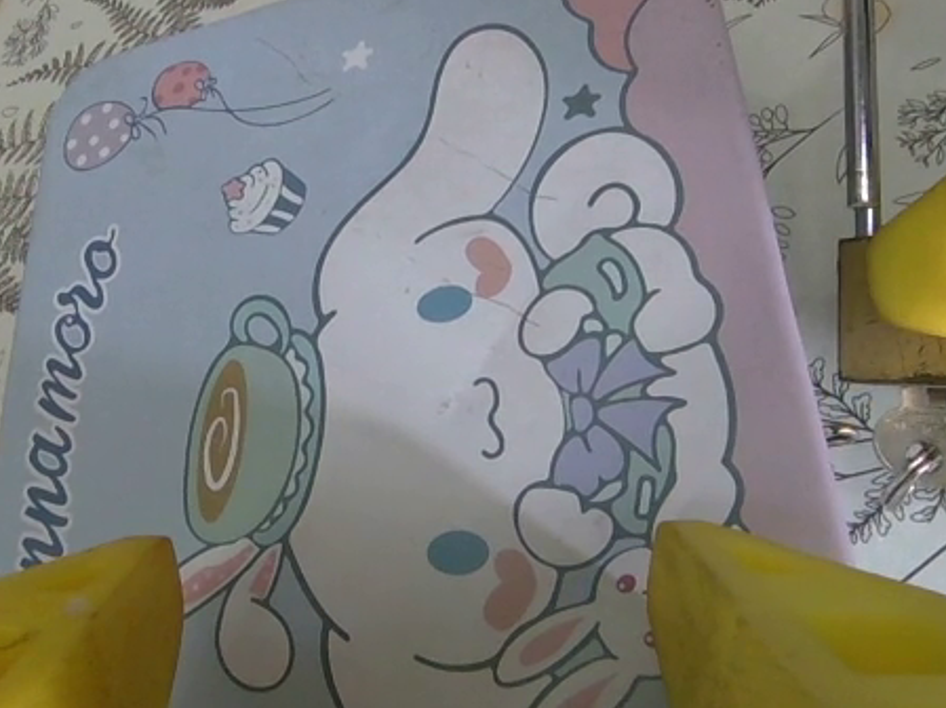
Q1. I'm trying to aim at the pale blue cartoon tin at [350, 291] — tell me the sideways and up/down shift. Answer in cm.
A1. 0.9 centimetres left, 1.6 centimetres up

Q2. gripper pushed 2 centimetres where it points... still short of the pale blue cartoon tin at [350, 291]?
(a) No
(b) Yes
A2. (b) Yes

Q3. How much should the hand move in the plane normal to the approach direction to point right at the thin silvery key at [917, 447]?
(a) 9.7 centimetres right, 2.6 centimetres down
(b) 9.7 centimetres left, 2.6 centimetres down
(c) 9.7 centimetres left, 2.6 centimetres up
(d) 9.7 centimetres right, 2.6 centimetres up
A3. (a) 9.7 centimetres right, 2.6 centimetres down

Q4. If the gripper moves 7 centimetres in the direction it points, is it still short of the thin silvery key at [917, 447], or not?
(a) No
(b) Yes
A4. (a) No

